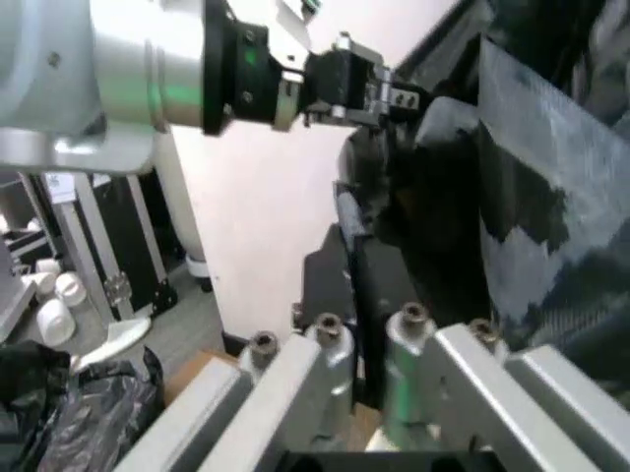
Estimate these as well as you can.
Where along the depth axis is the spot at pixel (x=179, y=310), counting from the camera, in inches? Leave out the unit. 48.2
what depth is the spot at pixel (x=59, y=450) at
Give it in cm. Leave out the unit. 61.0
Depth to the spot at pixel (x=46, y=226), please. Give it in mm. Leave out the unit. 1884
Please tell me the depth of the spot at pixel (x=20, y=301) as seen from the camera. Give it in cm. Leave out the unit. 145.7
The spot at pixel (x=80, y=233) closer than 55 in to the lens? Yes
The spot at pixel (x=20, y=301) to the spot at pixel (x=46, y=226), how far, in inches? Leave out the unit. 22.0
